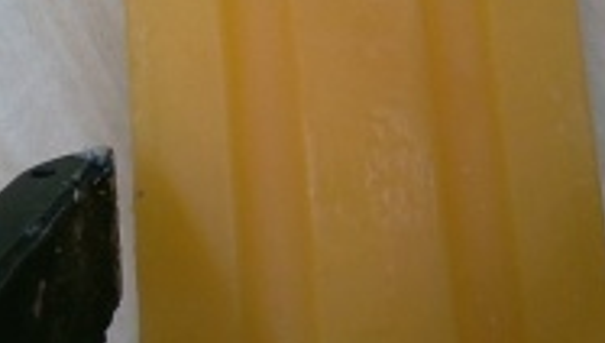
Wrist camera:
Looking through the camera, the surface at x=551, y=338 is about 10.6 centimeters away.
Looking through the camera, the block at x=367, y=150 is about 10.7 centimeters away.
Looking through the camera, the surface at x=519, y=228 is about 10.8 centimeters away.
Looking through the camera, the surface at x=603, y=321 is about 10.8 centimeters away.
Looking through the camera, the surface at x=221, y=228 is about 10.5 centimeters away.
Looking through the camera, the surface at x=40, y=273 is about 7.4 centimeters away.
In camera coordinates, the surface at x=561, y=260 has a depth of 10.8 centimeters.
